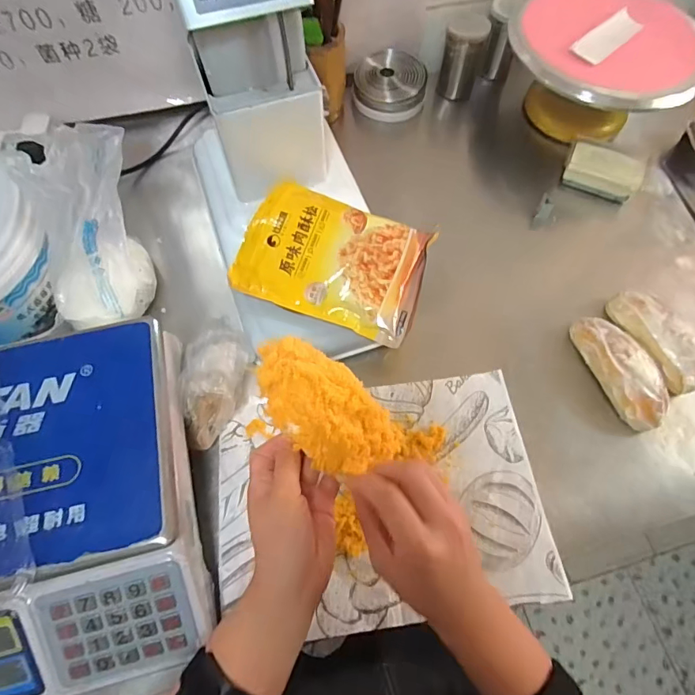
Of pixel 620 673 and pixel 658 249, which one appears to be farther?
pixel 620 673

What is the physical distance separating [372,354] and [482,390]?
14.6 cm

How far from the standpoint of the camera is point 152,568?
0.41 metres

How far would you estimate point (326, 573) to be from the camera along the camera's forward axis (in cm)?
33.6

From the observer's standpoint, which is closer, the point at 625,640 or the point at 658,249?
the point at 658,249

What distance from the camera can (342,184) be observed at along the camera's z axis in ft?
2.17

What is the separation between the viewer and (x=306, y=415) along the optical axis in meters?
0.35

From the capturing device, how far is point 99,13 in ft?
2.05

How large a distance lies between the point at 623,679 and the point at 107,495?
1.28m

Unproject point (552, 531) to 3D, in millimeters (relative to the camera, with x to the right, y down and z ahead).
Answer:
(233, 209, 518)

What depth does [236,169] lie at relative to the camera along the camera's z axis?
0.58 m

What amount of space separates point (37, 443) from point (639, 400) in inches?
25.00

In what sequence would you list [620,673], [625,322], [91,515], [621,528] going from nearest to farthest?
[91,515] < [621,528] < [625,322] < [620,673]

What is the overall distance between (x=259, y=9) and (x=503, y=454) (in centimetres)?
53.8

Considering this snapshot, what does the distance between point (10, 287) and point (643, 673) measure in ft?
4.86

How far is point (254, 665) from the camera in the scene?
29.9 centimetres

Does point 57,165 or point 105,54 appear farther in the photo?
point 105,54

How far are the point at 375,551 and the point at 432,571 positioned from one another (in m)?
0.04

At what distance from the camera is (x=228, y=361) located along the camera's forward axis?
505 mm

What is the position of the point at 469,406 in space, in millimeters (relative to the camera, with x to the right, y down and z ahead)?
(150, 72, 561)

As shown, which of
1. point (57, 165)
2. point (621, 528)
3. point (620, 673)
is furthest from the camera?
point (620, 673)

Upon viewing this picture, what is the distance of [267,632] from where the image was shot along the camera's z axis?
0.995 feet

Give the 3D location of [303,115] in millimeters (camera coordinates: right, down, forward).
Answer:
(-53, -278, 545)
